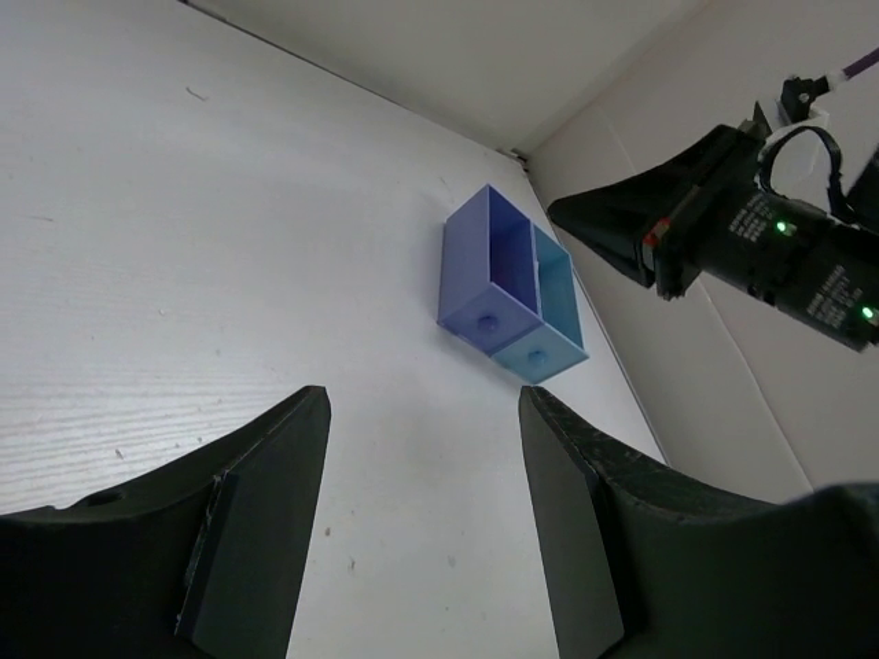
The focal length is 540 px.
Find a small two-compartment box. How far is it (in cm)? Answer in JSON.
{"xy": [508, 301], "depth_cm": 50.3}
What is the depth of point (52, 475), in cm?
25.2
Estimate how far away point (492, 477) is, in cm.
47.1
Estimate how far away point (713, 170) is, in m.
0.32
